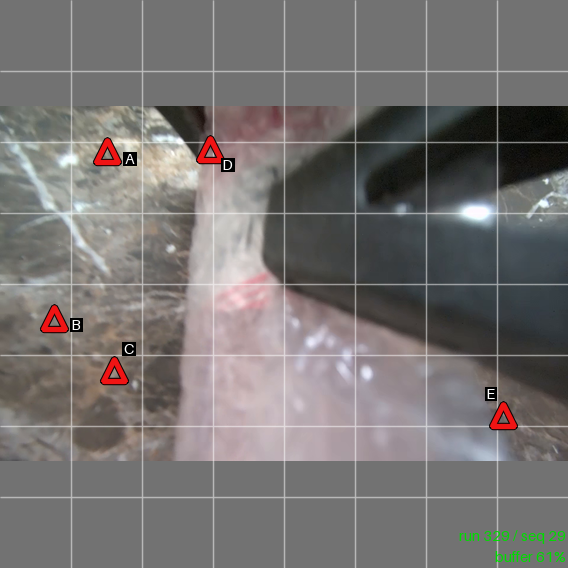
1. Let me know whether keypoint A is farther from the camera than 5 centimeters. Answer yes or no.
yes
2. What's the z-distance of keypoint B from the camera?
~8.1 centimeters
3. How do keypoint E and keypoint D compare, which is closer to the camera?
keypoint D
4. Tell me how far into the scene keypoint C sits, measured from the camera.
~8.0 centimeters
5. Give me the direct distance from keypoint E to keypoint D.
~17.4 centimeters
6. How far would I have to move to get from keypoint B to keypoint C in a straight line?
~3.2 centimeters
